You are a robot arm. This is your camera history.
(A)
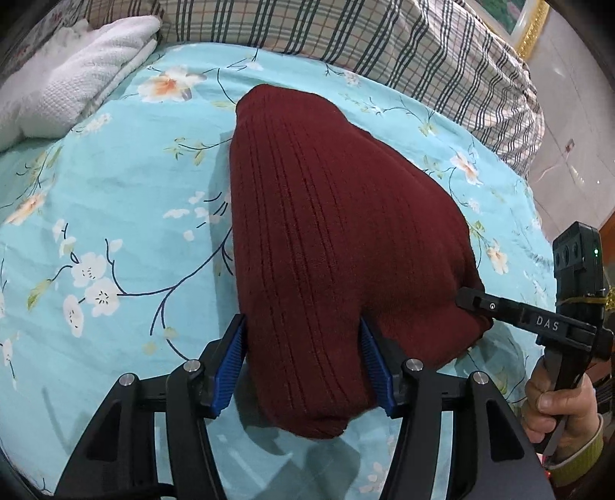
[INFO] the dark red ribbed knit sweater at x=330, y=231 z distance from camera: 11.6 cm
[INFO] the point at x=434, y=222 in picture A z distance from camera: 17.2 cm
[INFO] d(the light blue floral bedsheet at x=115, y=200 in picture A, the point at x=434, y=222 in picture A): 26.9 cm
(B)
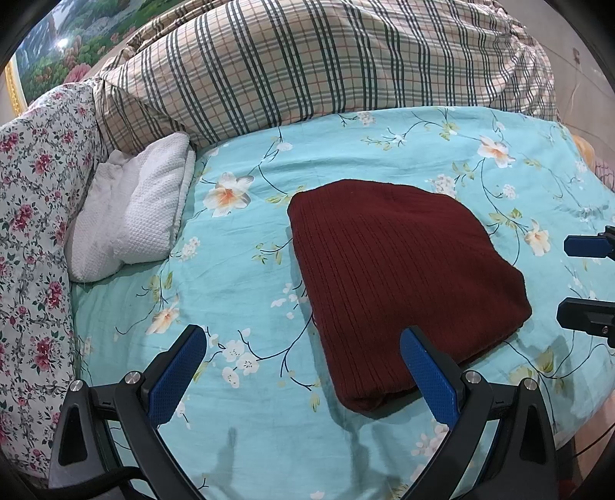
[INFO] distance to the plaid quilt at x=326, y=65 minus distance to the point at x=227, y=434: 21.8 cm
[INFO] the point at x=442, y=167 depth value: 42.3 cm
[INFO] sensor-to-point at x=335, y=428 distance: 19.9 cm
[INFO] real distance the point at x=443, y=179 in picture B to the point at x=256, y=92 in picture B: 46.6 cm
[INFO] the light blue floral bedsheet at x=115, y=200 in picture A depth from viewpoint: 15.3 cm
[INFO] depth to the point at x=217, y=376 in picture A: 7.2 cm
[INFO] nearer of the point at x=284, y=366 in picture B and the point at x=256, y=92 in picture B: the point at x=284, y=366 in picture B
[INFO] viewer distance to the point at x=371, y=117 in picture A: 39.1 cm
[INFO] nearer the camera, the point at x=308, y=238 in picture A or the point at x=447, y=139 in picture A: the point at x=308, y=238 in picture A
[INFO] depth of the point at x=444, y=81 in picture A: 42.9 cm
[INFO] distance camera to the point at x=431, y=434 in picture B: 16.5 cm
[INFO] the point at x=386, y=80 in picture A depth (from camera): 44.0 cm
